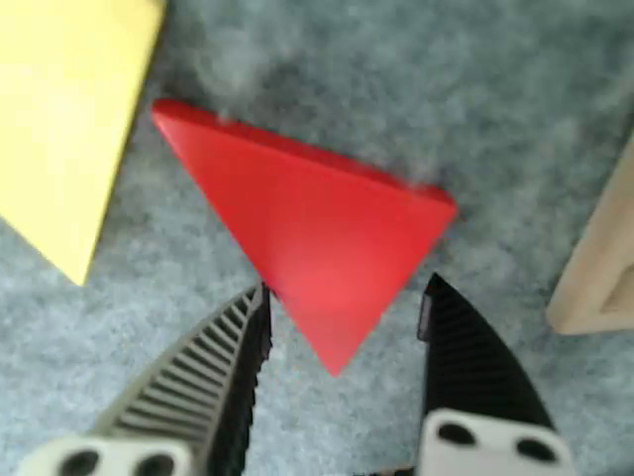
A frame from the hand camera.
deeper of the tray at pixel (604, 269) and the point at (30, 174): tray at pixel (604, 269)
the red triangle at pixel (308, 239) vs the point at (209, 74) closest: point at (209, 74)
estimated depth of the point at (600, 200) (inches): 4.4
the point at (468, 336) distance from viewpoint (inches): 4.0
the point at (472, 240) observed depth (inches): 4.6
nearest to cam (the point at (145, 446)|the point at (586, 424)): point at (145, 446)
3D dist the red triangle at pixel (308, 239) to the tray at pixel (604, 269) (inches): 3.1
